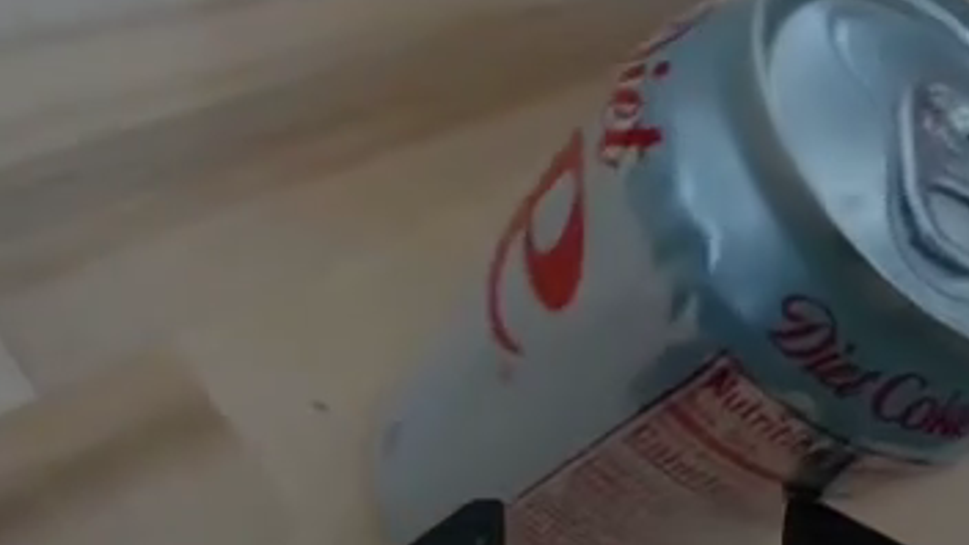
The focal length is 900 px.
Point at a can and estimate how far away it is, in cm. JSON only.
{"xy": [802, 271], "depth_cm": 8.8}
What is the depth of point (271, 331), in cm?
18.5
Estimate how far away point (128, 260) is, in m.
0.177
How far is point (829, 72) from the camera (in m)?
0.096
